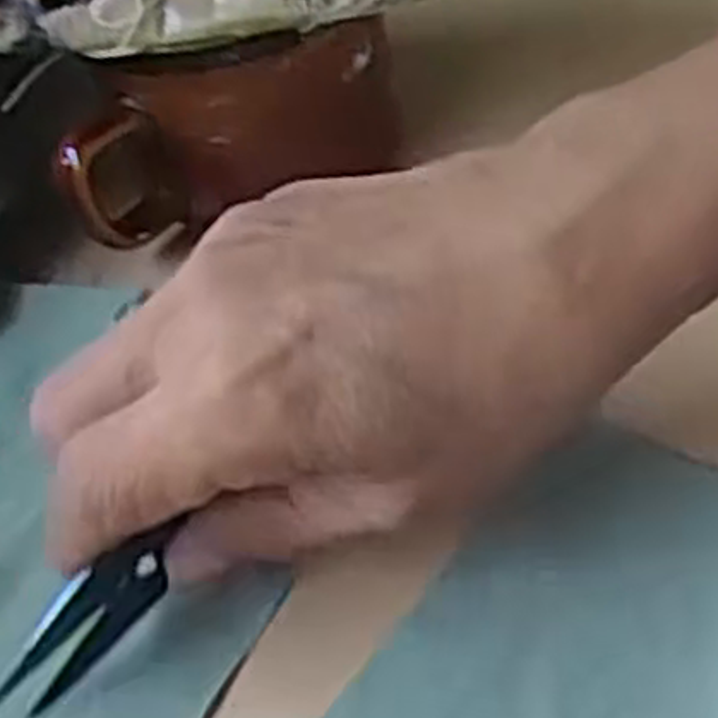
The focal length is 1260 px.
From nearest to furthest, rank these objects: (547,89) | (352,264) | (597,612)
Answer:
(352,264) → (597,612) → (547,89)

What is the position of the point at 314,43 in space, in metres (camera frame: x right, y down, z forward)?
(-0.011, -0.077, 0.309)

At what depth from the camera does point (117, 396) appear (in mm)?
226

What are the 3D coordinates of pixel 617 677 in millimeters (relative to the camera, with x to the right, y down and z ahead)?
(47, 58, 229)

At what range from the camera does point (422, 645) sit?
241 mm

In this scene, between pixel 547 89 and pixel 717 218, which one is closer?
pixel 717 218

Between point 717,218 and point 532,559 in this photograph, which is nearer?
point 717,218

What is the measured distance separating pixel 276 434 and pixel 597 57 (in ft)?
0.798

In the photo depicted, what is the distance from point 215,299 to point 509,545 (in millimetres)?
82

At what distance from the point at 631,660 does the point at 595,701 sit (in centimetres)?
1.1

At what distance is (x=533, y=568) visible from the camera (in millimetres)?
247

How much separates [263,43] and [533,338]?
0.131m

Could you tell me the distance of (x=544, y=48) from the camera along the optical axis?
15.35 inches

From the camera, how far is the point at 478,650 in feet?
0.781

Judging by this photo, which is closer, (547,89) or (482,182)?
(482,182)

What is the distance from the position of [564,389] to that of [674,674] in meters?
0.059

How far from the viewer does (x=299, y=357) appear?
0.203 m

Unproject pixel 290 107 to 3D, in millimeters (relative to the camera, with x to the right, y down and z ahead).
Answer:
(-17, -64, 323)

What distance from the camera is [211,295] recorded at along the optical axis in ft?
0.690

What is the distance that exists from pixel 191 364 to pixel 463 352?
4.3 cm

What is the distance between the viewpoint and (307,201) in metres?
0.228

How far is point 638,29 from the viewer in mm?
406

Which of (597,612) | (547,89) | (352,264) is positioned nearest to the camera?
(352,264)
